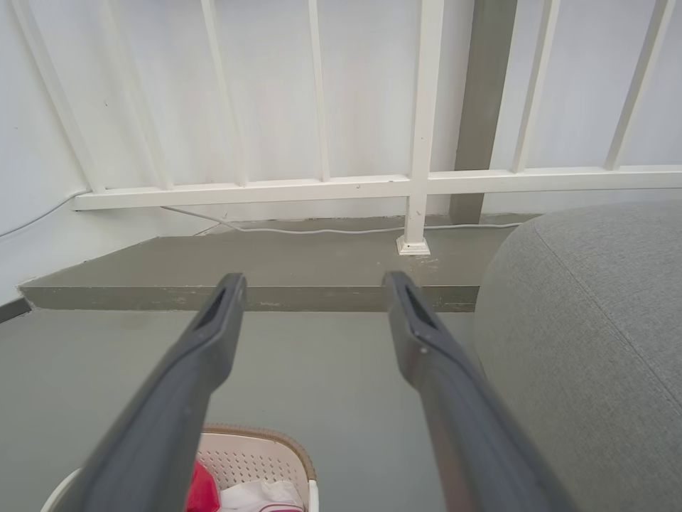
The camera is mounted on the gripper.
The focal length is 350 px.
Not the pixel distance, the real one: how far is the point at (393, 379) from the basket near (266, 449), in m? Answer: 0.289 metres
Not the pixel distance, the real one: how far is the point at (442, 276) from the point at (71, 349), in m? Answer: 0.856 metres
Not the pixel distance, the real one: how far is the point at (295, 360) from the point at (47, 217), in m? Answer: 0.732 metres
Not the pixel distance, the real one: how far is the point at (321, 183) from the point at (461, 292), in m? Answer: 0.385 metres
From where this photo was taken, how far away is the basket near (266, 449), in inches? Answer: 17.0 inches
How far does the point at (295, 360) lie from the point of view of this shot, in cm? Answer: 69.6 centimetres
